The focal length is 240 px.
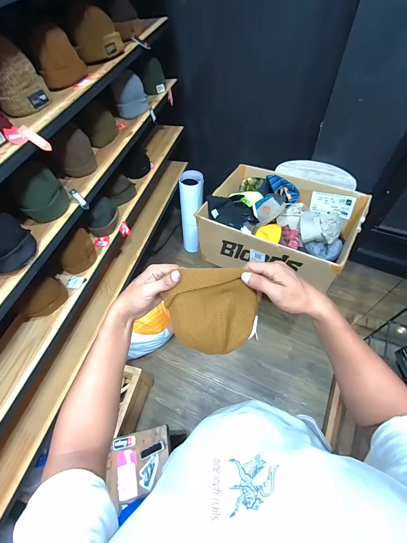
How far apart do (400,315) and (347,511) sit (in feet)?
3.626

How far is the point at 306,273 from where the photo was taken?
1.065 metres

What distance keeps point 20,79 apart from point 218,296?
2.575ft

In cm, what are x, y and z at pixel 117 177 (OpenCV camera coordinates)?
(-38.2, -40.8, 111.4)

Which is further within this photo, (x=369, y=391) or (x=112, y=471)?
(x=112, y=471)

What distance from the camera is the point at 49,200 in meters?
0.756

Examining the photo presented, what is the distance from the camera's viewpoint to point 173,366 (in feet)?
5.058

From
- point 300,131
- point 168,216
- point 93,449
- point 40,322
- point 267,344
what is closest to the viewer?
point 93,449

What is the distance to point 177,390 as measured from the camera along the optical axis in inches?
56.63

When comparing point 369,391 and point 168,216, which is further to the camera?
point 168,216

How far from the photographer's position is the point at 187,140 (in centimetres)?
170.3

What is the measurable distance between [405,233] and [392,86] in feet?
2.901

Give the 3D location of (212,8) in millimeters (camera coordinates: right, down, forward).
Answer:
(44, -1208, 1220)

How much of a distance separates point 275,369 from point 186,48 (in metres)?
1.848

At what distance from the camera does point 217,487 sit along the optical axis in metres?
0.270

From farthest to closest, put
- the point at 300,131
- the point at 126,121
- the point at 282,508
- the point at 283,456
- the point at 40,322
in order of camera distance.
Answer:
the point at 300,131 → the point at 126,121 → the point at 40,322 → the point at 283,456 → the point at 282,508

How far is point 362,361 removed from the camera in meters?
0.365

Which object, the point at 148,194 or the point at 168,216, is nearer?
the point at 148,194

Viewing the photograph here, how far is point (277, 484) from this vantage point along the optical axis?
25.0cm

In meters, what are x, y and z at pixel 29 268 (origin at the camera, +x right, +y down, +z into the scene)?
(-0.500, -0.006, 0.706)

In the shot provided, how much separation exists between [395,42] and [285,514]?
1392 millimetres

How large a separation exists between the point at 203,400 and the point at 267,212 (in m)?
1.113

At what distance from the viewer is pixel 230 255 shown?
126.9cm
